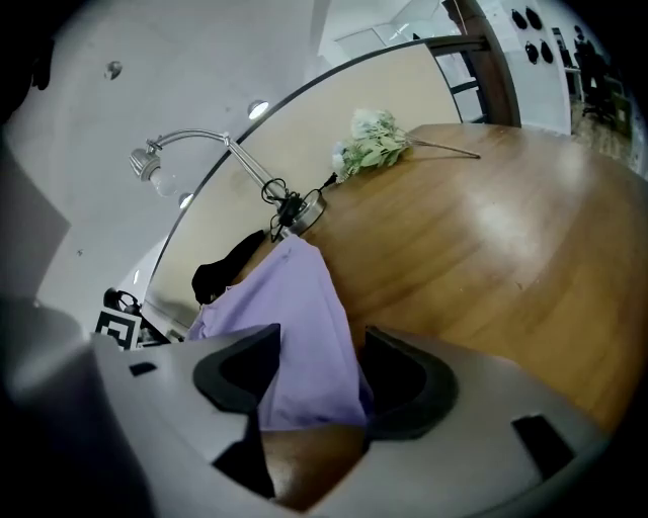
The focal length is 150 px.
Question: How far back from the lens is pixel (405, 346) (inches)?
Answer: 2.3in

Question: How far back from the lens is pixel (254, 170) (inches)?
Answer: 11.1in

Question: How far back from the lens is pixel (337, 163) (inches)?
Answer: 12.6in

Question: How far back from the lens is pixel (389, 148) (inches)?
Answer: 10.1in

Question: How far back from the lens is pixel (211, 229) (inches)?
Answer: 18.1in

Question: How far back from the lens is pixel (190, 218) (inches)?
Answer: 16.7in

